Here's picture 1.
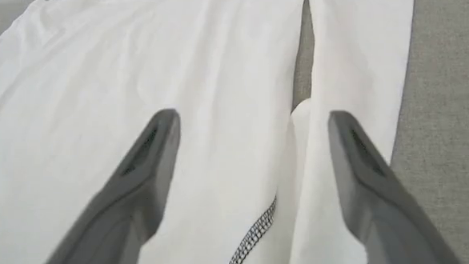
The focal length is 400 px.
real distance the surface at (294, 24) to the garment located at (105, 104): 17.8 centimeters
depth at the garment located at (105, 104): 33.9 centimeters
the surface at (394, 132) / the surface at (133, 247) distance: 21.2 centimeters
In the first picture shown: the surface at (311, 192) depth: 23.6 centimeters
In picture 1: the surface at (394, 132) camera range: 25.4 centimeters
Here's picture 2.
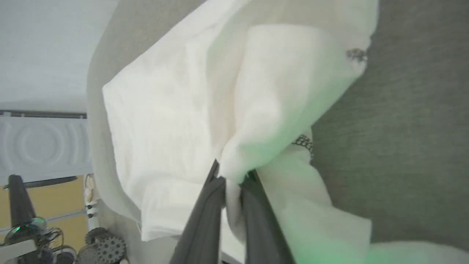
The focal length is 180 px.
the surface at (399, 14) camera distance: 7.9 centimeters
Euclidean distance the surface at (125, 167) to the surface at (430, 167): 31.4 centimeters
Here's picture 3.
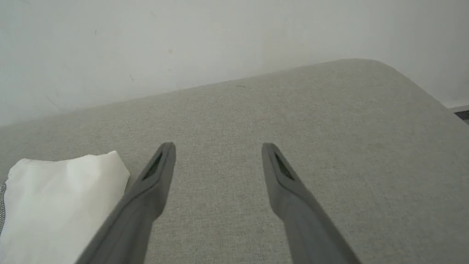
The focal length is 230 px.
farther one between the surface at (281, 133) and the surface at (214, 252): the surface at (281, 133)
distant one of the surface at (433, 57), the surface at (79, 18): the surface at (433, 57)
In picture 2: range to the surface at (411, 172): 8.5 centimeters
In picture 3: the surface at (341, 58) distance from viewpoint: 58.4 centimeters
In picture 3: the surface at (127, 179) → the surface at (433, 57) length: 77.1 centimeters
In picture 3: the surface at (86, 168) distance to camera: 25.4 centimeters
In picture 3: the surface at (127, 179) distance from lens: 28.3 centimeters
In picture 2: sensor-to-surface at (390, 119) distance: 8.8 centimeters
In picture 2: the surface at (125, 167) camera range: 26.4 centimeters
